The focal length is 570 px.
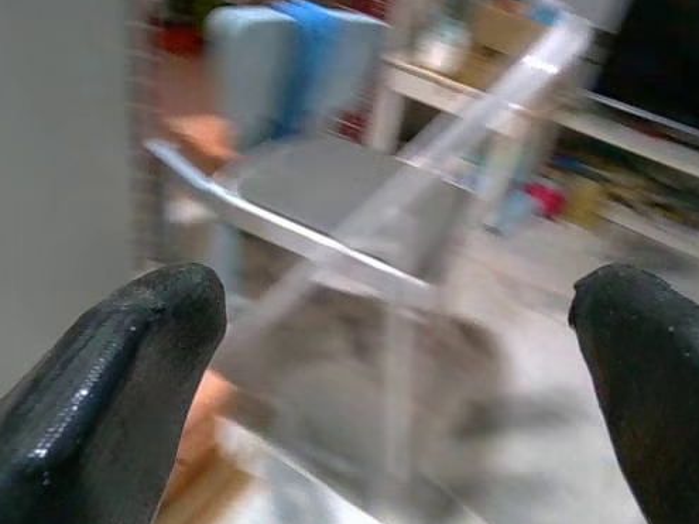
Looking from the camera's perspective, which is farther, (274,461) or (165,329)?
(274,461)

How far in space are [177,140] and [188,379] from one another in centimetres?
113.8

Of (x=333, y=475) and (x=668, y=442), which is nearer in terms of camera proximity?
(x=668, y=442)

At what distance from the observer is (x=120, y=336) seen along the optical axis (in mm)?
70

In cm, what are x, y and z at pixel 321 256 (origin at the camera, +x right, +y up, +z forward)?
(-4.0, 0.8, 81.4)

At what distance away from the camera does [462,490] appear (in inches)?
37.76

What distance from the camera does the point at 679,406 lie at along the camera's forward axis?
0.072m

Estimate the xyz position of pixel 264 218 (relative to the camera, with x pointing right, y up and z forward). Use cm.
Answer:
(-12.4, 6.4, 84.0)

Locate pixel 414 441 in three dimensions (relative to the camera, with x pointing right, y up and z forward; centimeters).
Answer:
(11.7, -32.2, 102.5)

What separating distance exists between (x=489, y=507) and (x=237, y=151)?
0.758 meters

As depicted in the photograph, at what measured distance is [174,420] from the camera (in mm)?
84

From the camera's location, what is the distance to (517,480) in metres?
0.998

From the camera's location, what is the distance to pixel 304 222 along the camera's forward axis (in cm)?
84.9

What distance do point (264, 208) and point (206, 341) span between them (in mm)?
774

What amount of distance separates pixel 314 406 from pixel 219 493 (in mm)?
242

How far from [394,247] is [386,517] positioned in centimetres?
43.7

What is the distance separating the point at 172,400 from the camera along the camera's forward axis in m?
0.082

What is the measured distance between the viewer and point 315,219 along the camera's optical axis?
0.858 metres

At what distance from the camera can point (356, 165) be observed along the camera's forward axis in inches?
40.57

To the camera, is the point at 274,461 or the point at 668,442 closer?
the point at 668,442

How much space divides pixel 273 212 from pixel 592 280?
77.6cm
